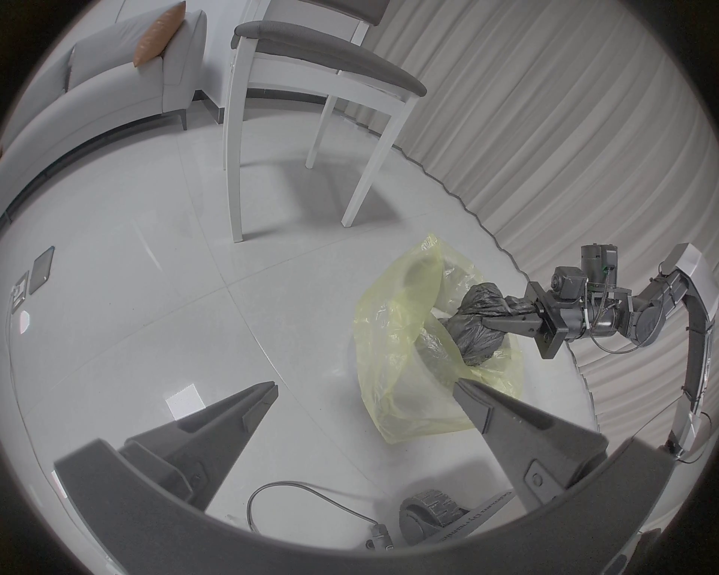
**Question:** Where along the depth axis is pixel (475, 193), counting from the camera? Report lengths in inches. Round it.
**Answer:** 45 inches

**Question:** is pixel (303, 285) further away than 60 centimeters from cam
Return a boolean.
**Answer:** false

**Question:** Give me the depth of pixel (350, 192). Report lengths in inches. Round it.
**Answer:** 29 inches

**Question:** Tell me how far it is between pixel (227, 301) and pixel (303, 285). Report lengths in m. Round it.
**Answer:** 0.17 meters

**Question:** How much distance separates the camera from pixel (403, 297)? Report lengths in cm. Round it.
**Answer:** 21 centimeters

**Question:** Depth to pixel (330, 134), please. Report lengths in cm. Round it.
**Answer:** 106 centimeters

